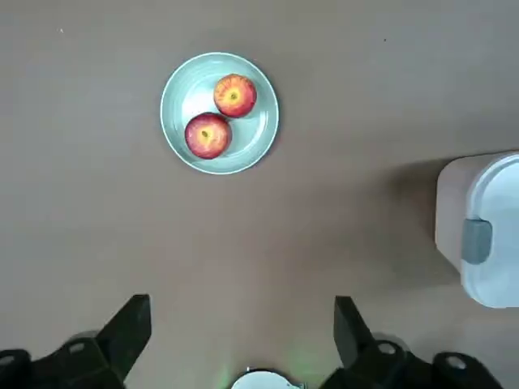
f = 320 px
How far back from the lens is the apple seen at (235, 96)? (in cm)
Estimated at 48.1 cm.
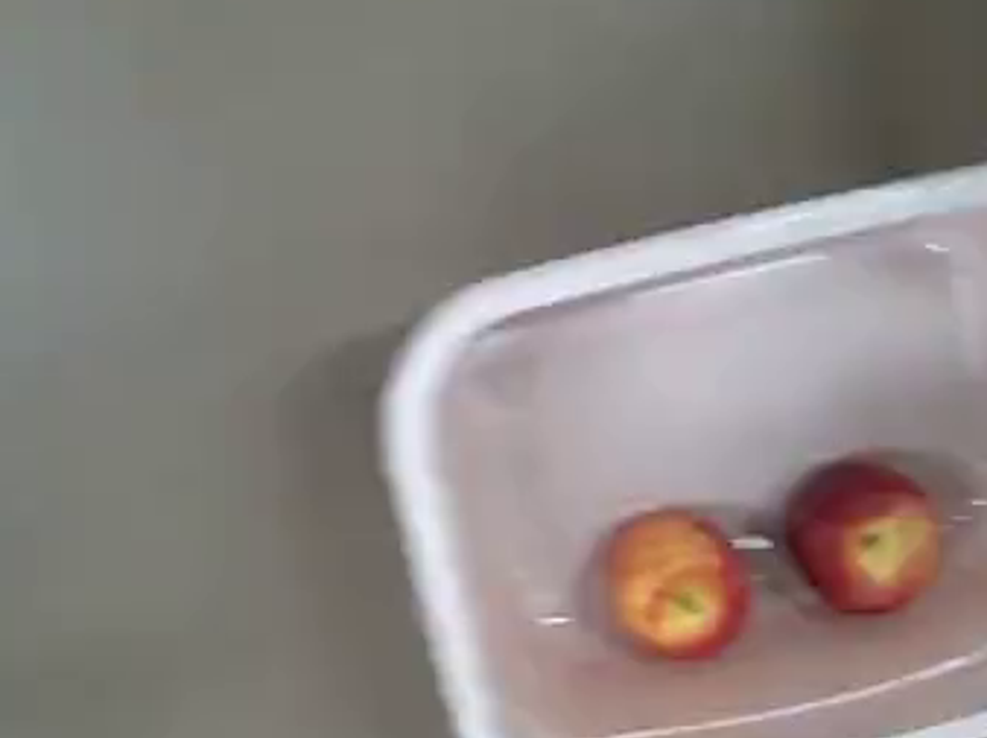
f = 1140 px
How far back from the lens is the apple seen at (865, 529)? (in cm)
Estimated at 53.4 cm.
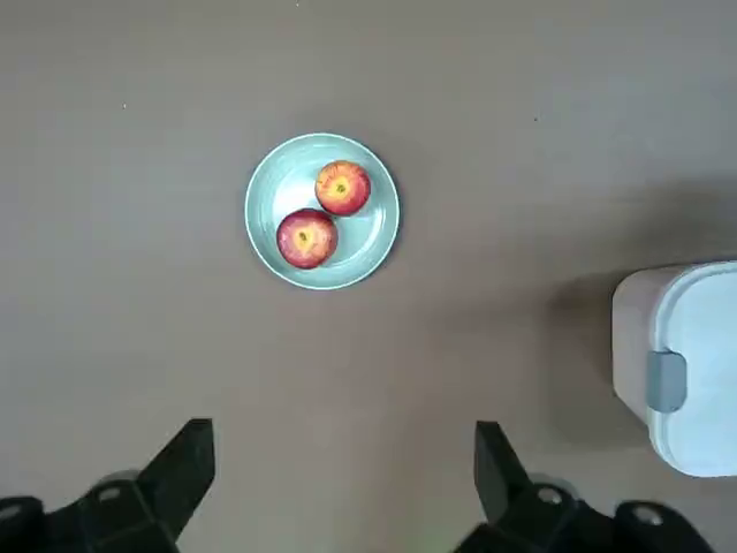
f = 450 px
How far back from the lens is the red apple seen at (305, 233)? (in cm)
Estimated at 53.8 cm.
